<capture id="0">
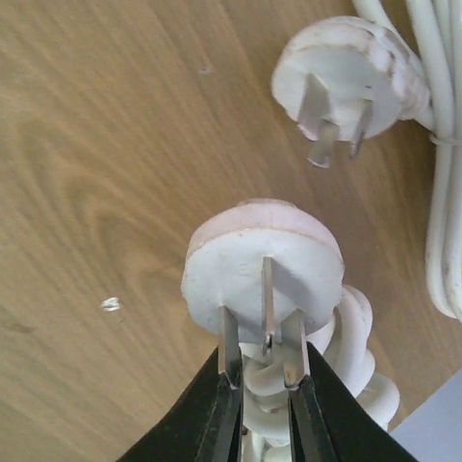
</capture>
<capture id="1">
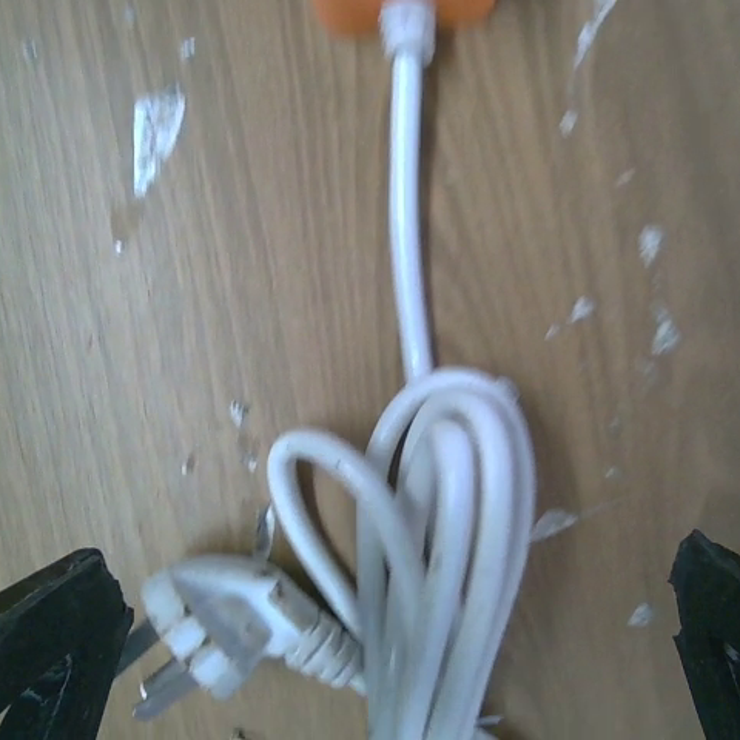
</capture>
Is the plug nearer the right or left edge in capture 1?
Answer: left
